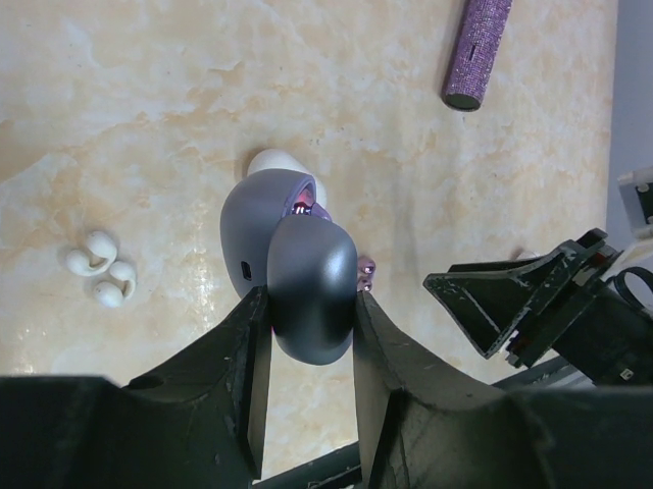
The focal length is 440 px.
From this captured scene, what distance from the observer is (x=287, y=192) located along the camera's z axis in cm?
13.6

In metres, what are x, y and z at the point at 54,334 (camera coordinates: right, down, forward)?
(-0.156, 0.052, 0.245)

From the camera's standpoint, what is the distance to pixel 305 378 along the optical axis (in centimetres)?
35.9

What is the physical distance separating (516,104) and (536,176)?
98 millimetres

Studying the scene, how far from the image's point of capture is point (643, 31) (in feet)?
2.30

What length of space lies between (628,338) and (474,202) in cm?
23.2

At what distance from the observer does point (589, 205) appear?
0.66 m

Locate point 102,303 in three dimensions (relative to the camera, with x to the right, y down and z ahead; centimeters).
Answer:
(-13.3, 3.5, 25.5)

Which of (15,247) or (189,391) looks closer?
(189,391)

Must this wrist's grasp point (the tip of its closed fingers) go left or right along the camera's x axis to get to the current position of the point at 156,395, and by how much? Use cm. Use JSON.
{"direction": "left", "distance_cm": 2.0}

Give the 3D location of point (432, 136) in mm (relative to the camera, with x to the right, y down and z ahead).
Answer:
(103, -106, 434)

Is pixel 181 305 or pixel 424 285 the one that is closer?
pixel 181 305

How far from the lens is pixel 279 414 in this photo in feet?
1.14

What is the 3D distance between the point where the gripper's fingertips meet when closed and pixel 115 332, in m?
0.17

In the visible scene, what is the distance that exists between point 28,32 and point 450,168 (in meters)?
0.37

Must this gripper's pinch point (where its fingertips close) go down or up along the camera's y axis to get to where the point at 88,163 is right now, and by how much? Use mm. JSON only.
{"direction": "up", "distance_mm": 67}

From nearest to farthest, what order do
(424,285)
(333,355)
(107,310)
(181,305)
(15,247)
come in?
(333,355) → (15,247) → (107,310) → (181,305) → (424,285)

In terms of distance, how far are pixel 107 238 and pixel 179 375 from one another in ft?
0.66

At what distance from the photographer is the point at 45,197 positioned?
0.24m

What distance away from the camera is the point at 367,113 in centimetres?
38.1

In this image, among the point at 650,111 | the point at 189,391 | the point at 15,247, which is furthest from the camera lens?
the point at 650,111

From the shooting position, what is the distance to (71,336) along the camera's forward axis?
0.25m

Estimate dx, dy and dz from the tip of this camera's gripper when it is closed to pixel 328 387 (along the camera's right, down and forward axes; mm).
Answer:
(7, 103, 227)

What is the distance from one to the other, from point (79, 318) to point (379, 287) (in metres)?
0.25

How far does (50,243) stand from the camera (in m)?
0.24

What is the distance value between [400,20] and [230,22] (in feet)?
0.57

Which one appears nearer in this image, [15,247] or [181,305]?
[15,247]
